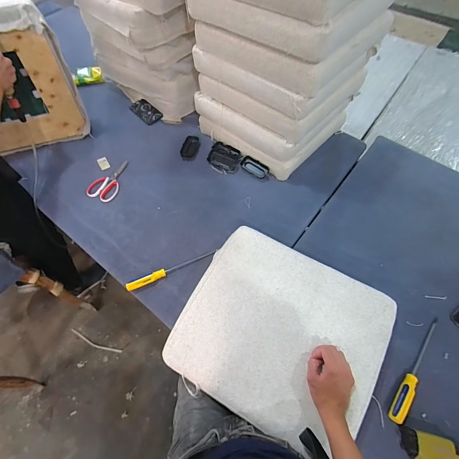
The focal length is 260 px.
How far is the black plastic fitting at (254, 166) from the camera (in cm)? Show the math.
Edge pixels: (241, 160), (267, 175)
Actual size across the view ≈ 11.4 cm
Size in pixels = √((267 − 241)² + (175 − 160)²) = 30 px
Distance from the camera = focal length × actual size / size in pixels = 260 × 11.4 / 30 = 98.8 cm
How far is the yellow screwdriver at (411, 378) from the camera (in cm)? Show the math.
Edge pixels: (434, 318), (395, 423)
Actual size across the view ≈ 27.8 cm
Size in pixels = √((434 − 395)² + (423 − 318)²) = 112 px
Distance from the camera = focal length × actual size / size in pixels = 260 × 27.8 / 112 = 64.5 cm
